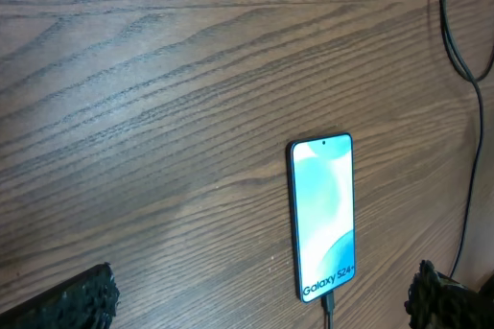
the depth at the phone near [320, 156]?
0.283 m
